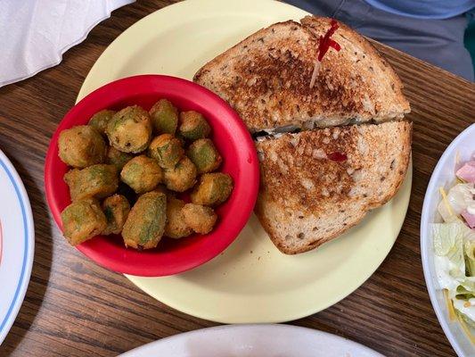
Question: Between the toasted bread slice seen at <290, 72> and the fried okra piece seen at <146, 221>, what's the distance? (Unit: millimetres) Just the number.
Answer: 138

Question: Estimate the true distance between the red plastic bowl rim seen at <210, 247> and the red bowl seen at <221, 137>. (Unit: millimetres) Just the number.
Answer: 70

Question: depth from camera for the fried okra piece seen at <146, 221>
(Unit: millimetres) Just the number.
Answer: 437

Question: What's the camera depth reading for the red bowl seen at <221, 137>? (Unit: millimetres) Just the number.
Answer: 480

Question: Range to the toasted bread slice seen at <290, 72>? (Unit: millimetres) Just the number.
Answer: 497

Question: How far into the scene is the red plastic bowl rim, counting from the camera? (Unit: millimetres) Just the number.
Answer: 456

